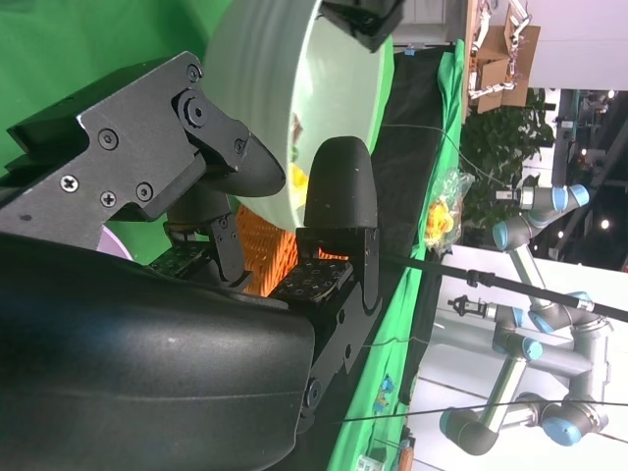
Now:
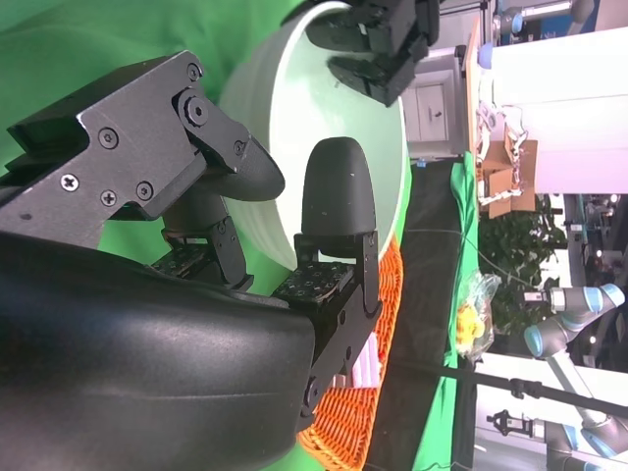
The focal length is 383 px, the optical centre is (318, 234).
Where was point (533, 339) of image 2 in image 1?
[500, 234]
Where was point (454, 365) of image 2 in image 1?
[421, 257]
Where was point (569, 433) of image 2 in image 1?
[517, 314]
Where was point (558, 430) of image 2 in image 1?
[508, 311]
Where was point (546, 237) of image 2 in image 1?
[533, 134]
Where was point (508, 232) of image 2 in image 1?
[497, 127]
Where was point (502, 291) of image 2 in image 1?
[480, 188]
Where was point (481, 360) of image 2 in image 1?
[450, 252]
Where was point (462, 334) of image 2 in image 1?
[432, 229]
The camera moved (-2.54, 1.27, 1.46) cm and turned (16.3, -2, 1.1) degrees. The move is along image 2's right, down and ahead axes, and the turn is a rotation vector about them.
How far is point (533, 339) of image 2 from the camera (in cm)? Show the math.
Match in image 1: (500, 234)
Lens distortion: small
Corrected for the turn = (500, 234) rotated by (-16.3, 2, -1.1) degrees = (526, 343)
Shift in x = 526 - 533 = -7 px, too small to triangulate
Depth by eye ≈ 145.6 cm
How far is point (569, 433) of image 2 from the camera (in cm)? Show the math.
Match in image 1: (517, 314)
Lens distortion: small
Corrected for the turn = (517, 314) rotated by (-16.3, 2, -1.1) degrees = (560, 437)
Shift in x = 560 - 569 = -9 px, too small to triangulate
Depth by eye ≈ 120.3 cm
